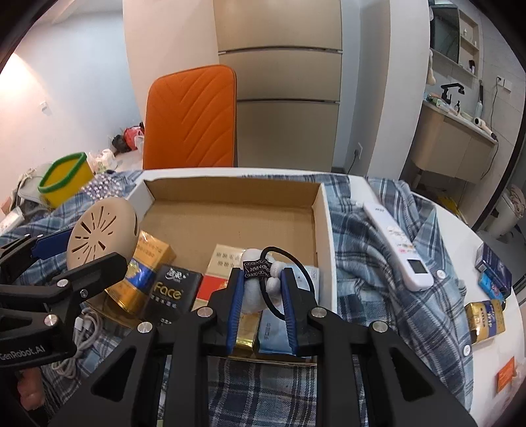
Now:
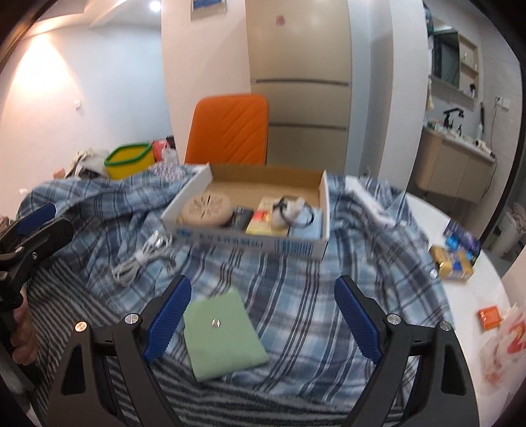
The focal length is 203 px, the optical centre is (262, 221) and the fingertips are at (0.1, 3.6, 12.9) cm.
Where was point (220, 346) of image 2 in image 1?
out of view
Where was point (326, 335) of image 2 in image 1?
out of view
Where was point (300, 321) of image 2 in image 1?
out of view
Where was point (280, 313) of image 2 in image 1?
out of view
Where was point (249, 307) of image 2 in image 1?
out of view
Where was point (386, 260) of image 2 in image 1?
[414, 353]
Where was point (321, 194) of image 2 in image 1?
[317, 227]
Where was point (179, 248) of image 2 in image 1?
[95, 341]
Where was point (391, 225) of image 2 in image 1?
[429, 286]
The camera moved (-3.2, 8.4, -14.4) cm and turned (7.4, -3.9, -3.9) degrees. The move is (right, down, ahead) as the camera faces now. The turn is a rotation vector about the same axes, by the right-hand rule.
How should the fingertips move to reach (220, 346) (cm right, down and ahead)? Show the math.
In image 1: out of view, so can't triangulate
Estimated depth ~ 16.3 cm
Right of the camera ~ -4.1 cm
Down from the camera ~ 11.9 cm
From the fingertips = (right, down, depth) - fingertips = (-4.1, 11.9, 16.3) - (0.1, 3.6, 12.9) = (-4.2, 8.3, 3.4) cm
Between the fingers? no
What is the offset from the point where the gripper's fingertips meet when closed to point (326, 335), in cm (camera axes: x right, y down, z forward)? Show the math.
In image 1: out of view, so can't triangulate
Estimated depth ~ 17.3 cm
Right of the camera ~ 6.4 cm
Down from the camera ~ 11.5 cm
From the fingertips = (right, down, depth) - fingertips = (6.4, 11.5, 17.3) - (0.1, 3.6, 12.9) = (6.3, 7.9, 4.4) cm
Between the fingers? no
